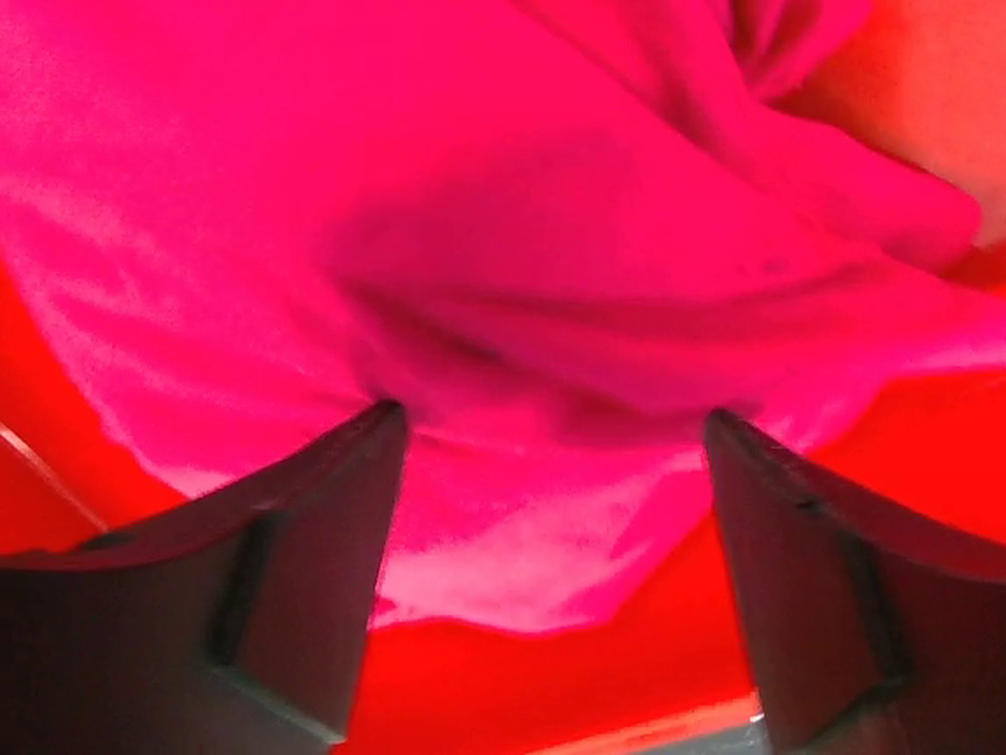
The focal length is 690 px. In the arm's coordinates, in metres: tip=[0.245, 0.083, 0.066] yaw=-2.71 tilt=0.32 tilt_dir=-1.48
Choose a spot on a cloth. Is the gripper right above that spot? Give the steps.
Cloth: at (465, 167)
Going straight down, the gripper lands at: (554, 429)
Error right in the picture ≈ -0.016 m
Error up in the picture ≈ 0.055 m
Picture right, in the arm's axes = (cos(yaw), sin(yaw)) = (cos(-2.71), sin(-2.71)) = (-0.908, -0.418)
Picture up, in the arm's axes = (-sin(yaw), cos(yaw)) = (0.418, -0.908)
Move = error right · picture right + error up · picture up = -0.016 · (-0.908, -0.418) + 0.055 · (0.418, -0.908) = (0.038, -0.043) m
Target = tip + move = (0.245, 0.083) + (0.038, -0.043) = (0.283, 0.040) m
Length of the move = √(0.038² + (-0.043)²) = 0.057 m
Lined up (within 0.02 m)? 0.057 ≥ 0.02, so no
